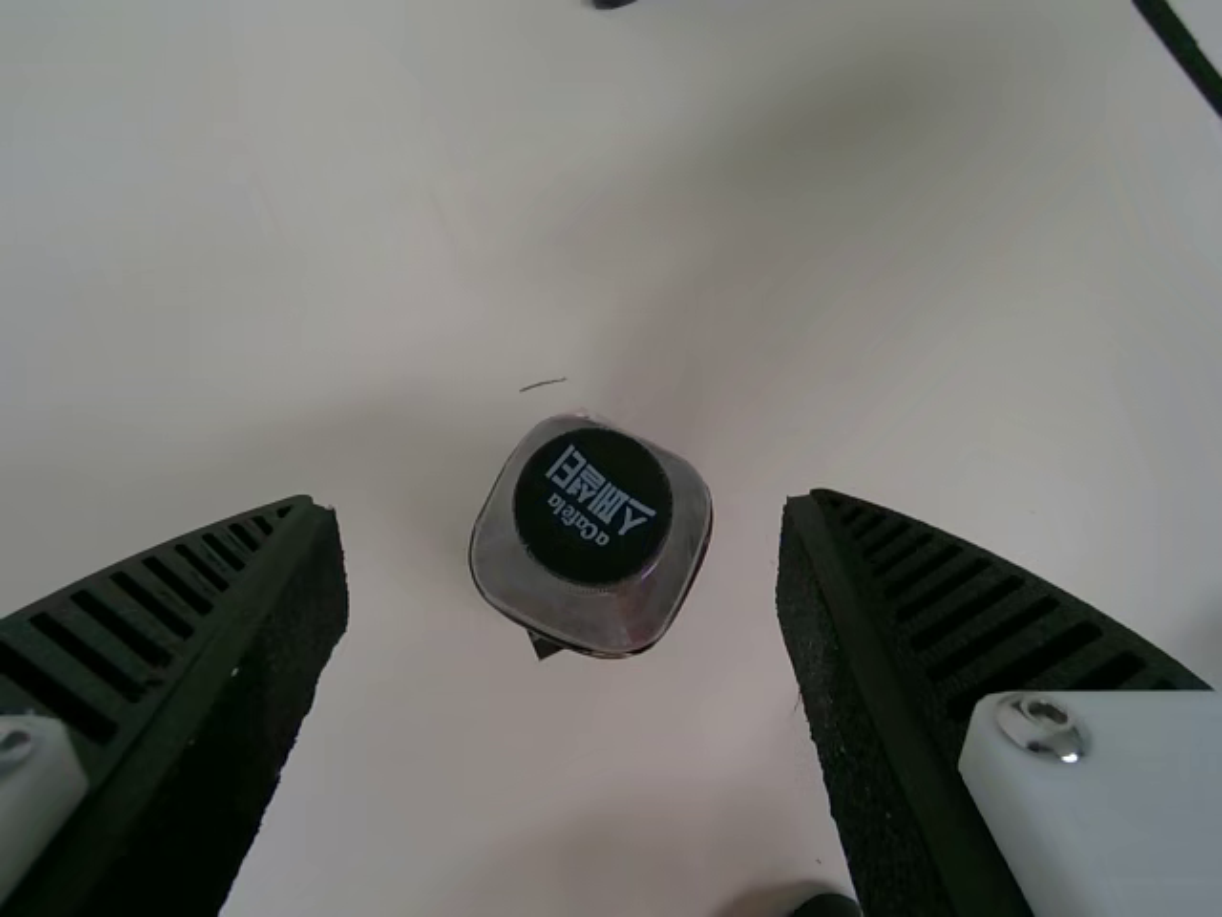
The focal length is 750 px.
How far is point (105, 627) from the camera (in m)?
0.09
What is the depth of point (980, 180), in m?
0.39
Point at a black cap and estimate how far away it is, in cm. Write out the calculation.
Pixel: (592, 495)
Endpoints: (514, 507), (671, 507)
Size in the image = 671 - 514 = 157 px
Actual size ≈ 3.8 cm
Distance = focal length × actual size / size in the image = 750 × 3.8 / 157 = 18.2 cm
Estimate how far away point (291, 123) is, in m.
0.39
